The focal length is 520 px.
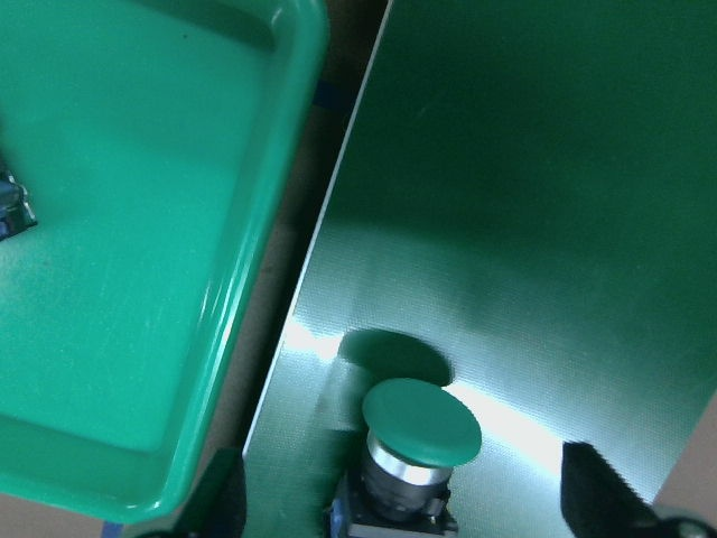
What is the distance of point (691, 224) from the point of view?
17.1cm

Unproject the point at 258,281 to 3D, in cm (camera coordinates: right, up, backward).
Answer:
(-4.7, -0.6, -23.6)

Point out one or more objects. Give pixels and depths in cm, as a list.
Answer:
- green button (420, 418): 16.7 cm

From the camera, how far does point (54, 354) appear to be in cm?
24.1

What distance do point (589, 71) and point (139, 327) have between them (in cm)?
20.8

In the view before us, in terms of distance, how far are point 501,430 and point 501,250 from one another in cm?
6.7

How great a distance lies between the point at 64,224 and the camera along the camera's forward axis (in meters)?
0.23

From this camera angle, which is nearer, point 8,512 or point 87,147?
point 87,147

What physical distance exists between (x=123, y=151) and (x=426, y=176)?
133 millimetres

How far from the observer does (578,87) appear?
0.519 feet

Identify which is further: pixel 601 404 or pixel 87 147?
pixel 87 147

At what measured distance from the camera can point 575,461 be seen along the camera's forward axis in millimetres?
135

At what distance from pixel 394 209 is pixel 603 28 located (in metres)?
0.08

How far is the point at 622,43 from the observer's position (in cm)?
15.5

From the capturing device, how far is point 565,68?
157mm

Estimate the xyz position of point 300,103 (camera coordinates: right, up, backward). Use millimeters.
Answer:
(-22, 61, -193)

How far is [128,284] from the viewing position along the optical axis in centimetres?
23.3

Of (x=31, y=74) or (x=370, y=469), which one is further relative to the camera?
(x=31, y=74)
